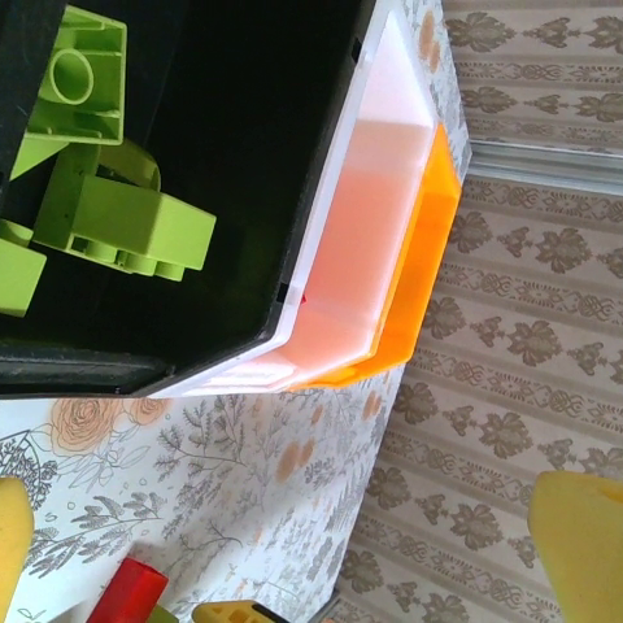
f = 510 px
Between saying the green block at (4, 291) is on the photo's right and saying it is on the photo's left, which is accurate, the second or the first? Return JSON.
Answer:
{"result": "the second"}
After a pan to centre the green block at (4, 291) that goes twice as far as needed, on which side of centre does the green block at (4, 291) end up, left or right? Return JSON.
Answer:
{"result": "right"}
